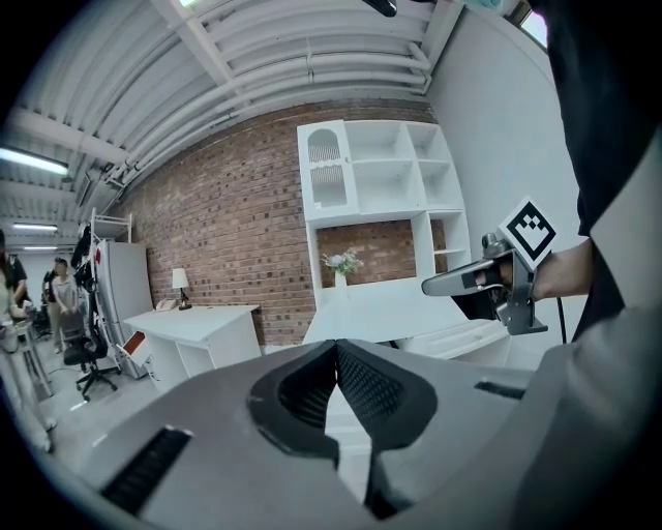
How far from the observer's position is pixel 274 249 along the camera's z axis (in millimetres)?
1181

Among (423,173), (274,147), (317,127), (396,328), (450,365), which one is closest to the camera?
(450,365)

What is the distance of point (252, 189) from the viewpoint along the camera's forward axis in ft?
3.819

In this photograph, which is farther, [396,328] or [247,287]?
[247,287]

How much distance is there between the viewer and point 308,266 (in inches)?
46.45

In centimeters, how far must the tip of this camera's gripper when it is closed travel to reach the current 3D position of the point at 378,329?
52.2

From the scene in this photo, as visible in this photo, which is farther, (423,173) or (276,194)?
(276,194)

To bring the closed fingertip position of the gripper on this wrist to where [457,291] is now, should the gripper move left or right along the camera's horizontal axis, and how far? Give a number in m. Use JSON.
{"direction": "right", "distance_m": 0.156}

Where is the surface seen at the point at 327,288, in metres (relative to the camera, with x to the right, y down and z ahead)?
(-0.043, 0.177, 1.104)

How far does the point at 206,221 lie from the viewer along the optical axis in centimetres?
118.8

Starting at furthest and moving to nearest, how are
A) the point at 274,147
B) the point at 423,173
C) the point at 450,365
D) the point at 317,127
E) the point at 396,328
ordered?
the point at 274,147
the point at 423,173
the point at 317,127
the point at 396,328
the point at 450,365

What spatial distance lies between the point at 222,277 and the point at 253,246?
1.376 ft

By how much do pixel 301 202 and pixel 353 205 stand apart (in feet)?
1.693

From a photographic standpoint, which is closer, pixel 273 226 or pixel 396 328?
pixel 396 328

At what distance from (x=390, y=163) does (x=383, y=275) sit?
0.789m

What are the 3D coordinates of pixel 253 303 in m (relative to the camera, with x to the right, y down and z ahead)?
(-0.666, 0.338, 1.206)

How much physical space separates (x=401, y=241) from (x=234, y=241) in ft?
4.489

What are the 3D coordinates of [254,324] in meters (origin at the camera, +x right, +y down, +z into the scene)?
(-0.676, 0.526, 1.215)

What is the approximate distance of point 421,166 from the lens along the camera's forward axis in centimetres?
87.0

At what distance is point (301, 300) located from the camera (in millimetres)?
1195

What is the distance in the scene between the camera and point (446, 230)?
1.020 meters

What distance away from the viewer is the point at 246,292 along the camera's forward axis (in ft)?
3.949

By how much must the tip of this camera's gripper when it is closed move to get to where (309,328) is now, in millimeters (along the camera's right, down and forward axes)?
(-110, 229, 534)

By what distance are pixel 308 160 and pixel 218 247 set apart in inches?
41.42

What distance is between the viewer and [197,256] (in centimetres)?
120.6

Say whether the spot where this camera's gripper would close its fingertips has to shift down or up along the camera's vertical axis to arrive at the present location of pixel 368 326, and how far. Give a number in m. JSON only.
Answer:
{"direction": "down", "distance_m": 0.202}

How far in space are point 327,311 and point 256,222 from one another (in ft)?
2.983
